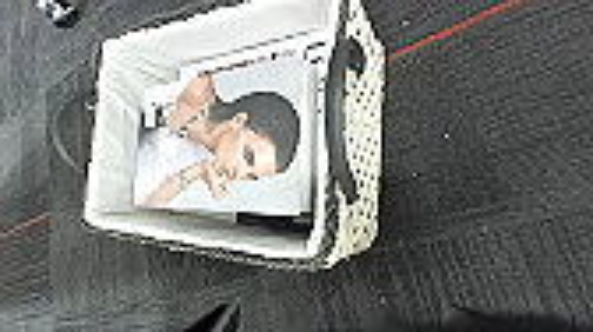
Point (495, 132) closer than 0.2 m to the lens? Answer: no
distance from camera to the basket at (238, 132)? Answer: 0.355 m
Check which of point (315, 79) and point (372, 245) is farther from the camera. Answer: point (372, 245)
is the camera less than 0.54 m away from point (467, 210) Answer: yes
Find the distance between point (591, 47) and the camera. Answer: 0.323 m
